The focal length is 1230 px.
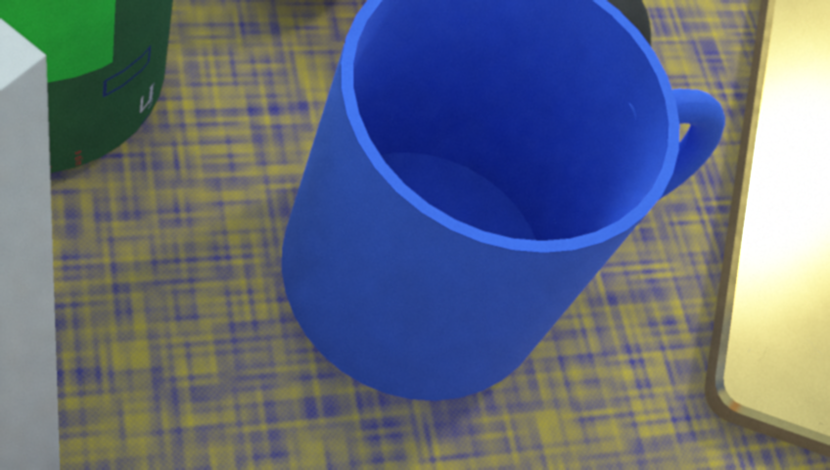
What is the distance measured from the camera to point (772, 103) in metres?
0.454

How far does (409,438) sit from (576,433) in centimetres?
5.4

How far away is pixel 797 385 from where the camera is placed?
0.399 meters

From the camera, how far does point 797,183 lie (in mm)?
439

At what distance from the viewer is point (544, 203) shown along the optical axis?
15.74 inches

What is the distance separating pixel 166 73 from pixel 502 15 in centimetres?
12.4

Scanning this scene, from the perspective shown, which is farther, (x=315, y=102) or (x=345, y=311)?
(x=315, y=102)

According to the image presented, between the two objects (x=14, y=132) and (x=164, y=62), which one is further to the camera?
(x=164, y=62)

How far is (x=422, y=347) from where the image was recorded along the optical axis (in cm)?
34.4

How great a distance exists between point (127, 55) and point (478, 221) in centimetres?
12.8

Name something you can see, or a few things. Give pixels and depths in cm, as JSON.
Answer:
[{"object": "mug", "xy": [490, 159], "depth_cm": 40.8}]

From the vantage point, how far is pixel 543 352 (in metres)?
0.396

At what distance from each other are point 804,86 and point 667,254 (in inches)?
3.65

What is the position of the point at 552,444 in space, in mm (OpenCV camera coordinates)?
(43, 65, 382)

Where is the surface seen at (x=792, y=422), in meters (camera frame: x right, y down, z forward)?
(0.120, 0.060, 0.392)

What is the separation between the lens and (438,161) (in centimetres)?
41.6

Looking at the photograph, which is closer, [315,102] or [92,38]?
[92,38]

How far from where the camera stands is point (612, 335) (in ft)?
1.331
